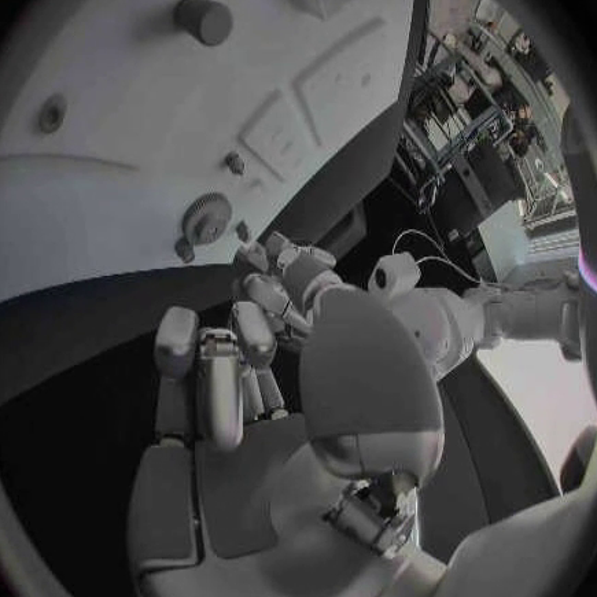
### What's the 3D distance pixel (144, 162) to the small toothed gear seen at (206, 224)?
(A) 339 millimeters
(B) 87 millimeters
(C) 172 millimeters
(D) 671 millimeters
(B) 87 millimeters

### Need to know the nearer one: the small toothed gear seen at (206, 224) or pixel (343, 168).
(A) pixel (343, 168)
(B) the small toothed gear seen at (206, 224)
(B) the small toothed gear seen at (206, 224)

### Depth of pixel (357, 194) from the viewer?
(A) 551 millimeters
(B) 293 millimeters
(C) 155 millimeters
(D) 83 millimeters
(A) 551 millimeters

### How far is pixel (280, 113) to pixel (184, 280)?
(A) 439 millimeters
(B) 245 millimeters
(B) 245 millimeters

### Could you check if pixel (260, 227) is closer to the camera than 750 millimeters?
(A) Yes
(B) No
(A) Yes

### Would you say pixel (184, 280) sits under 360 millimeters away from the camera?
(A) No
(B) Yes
(B) Yes

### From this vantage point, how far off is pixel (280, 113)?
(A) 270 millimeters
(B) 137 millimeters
(B) 137 millimeters

